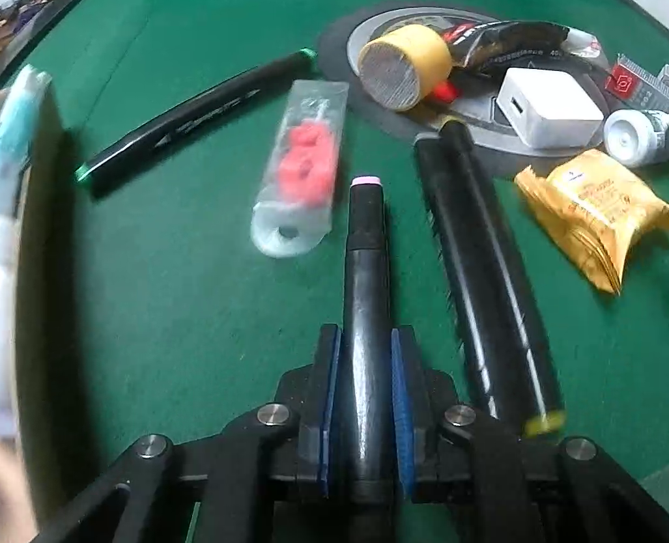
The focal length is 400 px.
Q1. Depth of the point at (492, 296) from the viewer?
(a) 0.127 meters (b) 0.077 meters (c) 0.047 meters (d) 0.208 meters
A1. a

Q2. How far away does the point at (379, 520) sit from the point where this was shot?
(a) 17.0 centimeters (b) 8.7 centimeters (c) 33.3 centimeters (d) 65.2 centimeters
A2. b

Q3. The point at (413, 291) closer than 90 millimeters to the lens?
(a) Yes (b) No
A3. b

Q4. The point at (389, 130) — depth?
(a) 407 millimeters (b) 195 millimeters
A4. b

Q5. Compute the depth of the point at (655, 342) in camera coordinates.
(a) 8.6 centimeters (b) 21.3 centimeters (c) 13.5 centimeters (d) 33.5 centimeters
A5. c

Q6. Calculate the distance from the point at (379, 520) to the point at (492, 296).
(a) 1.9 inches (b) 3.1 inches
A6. b

